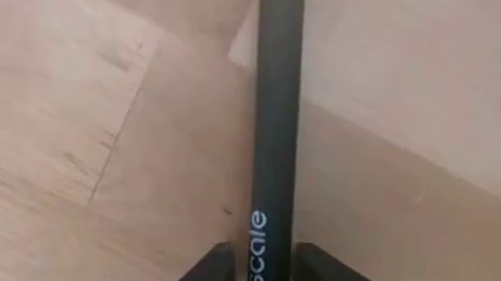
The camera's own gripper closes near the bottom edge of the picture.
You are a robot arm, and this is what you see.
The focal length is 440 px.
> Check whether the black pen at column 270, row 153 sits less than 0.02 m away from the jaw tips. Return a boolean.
false
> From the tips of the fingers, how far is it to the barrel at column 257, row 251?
1.7 cm
